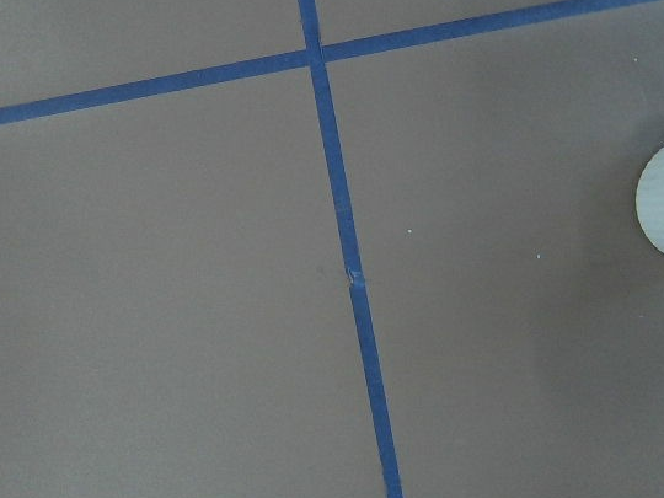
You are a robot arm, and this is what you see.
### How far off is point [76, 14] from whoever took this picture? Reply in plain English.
The camera sees point [76, 14] at a depth of 34.0cm.

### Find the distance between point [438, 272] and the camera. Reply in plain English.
Measured from the camera, point [438, 272] is 35.1cm away.

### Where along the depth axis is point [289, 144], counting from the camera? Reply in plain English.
From the lens, point [289, 144] is about 34.5cm away.

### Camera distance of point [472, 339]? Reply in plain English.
Point [472, 339] is at a depth of 35.4cm.

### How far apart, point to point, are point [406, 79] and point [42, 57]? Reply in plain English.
Point [42, 57] lies at a distance from point [406, 79] of about 22.1cm.

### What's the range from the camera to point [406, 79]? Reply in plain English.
In camera coordinates, point [406, 79] has a depth of 34.5cm.

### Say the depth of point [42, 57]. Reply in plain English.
Measured from the camera, point [42, 57] is 34.1cm away.

